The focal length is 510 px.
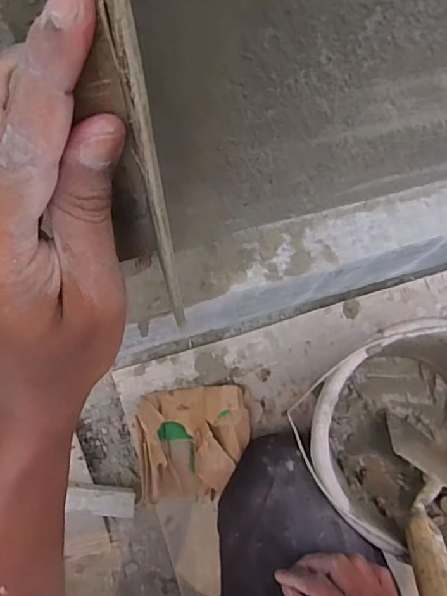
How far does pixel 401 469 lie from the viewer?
0.641 m

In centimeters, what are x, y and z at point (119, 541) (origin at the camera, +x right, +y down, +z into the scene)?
(-14.0, 32.8, 65.3)

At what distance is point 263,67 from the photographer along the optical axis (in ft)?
0.895

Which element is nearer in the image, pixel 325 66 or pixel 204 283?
pixel 325 66

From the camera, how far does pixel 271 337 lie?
0.676 metres

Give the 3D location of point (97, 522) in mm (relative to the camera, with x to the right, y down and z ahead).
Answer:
(-168, 299, 647)

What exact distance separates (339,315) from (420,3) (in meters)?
0.453

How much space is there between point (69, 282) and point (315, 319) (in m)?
0.536

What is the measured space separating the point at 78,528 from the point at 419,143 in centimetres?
59.4

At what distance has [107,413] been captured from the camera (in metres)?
0.665

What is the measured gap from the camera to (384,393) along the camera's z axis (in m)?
0.669

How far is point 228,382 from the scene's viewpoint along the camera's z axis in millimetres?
665

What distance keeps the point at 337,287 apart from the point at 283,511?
10.52 inches

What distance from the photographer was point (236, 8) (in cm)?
22.7

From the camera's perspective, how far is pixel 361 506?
55.1 centimetres

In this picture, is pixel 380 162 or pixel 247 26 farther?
pixel 380 162

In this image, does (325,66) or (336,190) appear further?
(336,190)

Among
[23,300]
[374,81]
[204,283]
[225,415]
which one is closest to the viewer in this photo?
[23,300]

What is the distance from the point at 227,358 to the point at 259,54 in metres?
0.453

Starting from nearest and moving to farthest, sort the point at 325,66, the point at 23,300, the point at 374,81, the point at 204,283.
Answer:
the point at 23,300, the point at 325,66, the point at 374,81, the point at 204,283

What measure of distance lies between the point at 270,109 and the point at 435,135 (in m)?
0.167

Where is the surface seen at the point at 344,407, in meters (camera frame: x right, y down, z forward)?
(0.152, 0.142, 0.660)

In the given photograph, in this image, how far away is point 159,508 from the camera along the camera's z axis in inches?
25.82
